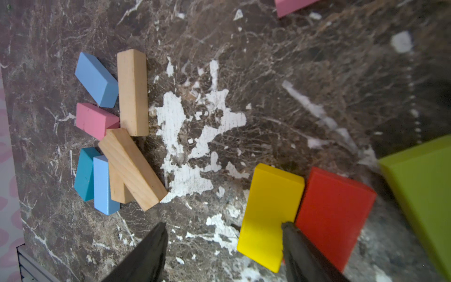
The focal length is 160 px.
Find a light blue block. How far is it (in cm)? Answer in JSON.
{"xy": [97, 80], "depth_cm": 17.0}
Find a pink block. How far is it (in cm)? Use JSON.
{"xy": [94, 119], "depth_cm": 17.9}
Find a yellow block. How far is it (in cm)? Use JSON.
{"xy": [276, 186], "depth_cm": 9.9}
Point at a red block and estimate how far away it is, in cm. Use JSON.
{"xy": [339, 200], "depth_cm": 8.6}
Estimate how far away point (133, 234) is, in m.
0.19
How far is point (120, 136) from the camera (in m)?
0.15
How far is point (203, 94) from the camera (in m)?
0.13
